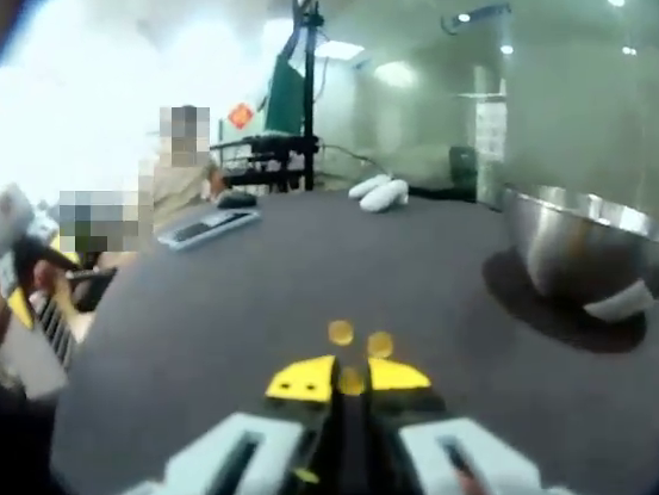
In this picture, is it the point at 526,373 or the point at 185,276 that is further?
the point at 185,276

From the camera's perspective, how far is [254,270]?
9.34 inches

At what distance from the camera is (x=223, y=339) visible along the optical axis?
0.476 feet

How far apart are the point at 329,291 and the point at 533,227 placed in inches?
6.26

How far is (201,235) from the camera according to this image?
317 mm

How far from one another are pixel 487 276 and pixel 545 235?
106 mm

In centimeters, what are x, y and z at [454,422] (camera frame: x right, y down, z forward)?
(3.4, 5.0, 5.1)

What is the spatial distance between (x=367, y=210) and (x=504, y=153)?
0.38 metres

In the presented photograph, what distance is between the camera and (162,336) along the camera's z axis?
140 millimetres

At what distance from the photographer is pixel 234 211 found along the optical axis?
46.0cm

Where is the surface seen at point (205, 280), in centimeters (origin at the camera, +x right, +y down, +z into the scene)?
(-11.8, 3.2, 21.7)

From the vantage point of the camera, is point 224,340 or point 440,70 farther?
point 440,70

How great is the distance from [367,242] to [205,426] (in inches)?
10.11

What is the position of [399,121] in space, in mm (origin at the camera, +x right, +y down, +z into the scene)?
(246, -456, 796)

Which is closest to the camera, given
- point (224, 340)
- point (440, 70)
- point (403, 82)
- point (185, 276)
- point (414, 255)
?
point (224, 340)

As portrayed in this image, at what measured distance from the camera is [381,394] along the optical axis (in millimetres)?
76

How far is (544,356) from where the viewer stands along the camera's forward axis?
0.10 metres

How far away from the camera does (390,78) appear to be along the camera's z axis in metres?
0.77

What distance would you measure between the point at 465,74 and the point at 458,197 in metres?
0.35

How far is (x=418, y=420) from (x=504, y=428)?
0.07 m

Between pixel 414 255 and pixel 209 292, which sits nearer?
pixel 209 292

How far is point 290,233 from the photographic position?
0.34 m

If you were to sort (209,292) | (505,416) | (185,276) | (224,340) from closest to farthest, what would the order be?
1. (505,416)
2. (224,340)
3. (209,292)
4. (185,276)
